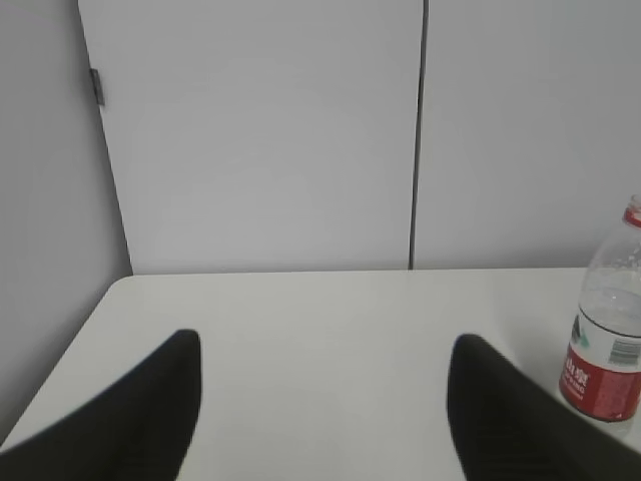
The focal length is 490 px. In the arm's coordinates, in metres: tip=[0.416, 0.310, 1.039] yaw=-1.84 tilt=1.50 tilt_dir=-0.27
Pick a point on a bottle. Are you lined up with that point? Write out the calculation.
Bottle: at (608, 332)
Spot straight below the gripper: below the image
Gap right in the image ≈ 0.203 m
Gap up in the image ≈ 0.212 m
Image right, in the arm's axes = (cos(yaw), sin(yaw)) = (cos(-1.84), sin(-1.84)) = (-0.266, -0.964)
Image up, in the arm's axes = (-sin(yaw), cos(yaw)) = (0.964, -0.266)
Move = gap right × image right + gap up × image up = 0.203 × (-0.266, -0.964) + 0.212 × (0.964, -0.266) = (0.150, -0.252) m
Goal = tip + move = (0.416, 0.310) + (0.150, -0.252) = (0.566, 0.058) m
Distance to move = √(0.150² + (-0.252)²) = 0.293 m
Lined up (within 0.02 m)? 0.293 ≥ 0.02, so no
